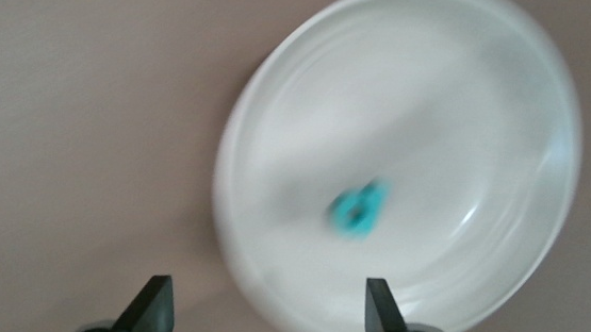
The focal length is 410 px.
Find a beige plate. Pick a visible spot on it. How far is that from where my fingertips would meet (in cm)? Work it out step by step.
Where the fingertips would meet: at (271, 294), depth: about 16.4 cm
Beige plate: at (403, 79), depth: about 22.3 cm
Ahead = object depth - fingertip depth = 22.3 - 16.4 = 5.9 cm
Right of the fingertips: about 6.7 cm
Down from the fingertips: about -9.5 cm
Straight-line distance = sqrt(ahead^2 + right^2 + down^2) = sqrt(5.9^2 + 6.7^2 + (-9.5)^2) = 13.0 cm
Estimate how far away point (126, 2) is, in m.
0.197
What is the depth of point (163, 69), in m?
0.206
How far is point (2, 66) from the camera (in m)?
0.194
